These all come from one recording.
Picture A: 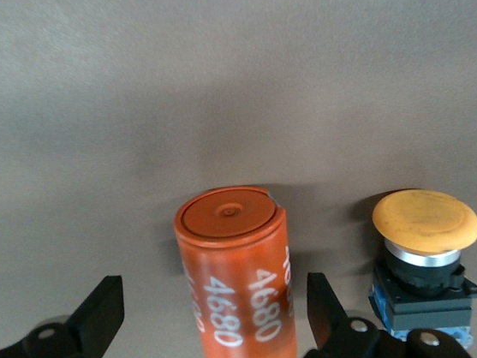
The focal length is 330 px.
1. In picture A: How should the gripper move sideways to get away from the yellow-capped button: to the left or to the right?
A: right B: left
B: left
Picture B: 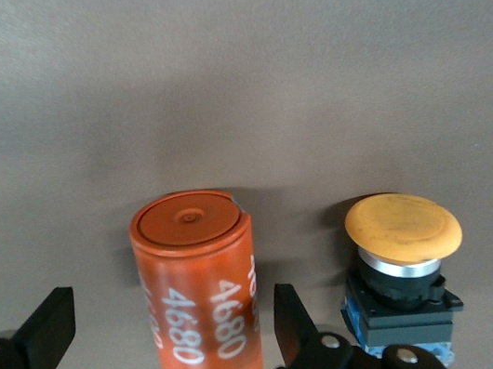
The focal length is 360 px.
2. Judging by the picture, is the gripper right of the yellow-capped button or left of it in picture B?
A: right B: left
B: left
